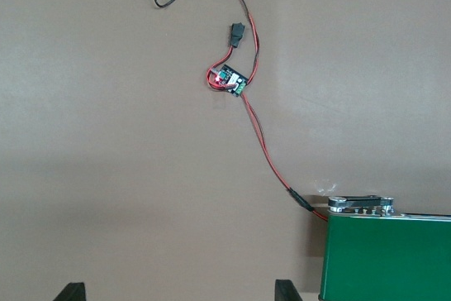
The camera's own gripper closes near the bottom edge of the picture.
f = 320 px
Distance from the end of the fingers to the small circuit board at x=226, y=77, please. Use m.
approximately 0.437 meters
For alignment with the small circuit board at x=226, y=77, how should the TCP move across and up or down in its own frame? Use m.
right: 0.051 meters; up: 0.181 meters
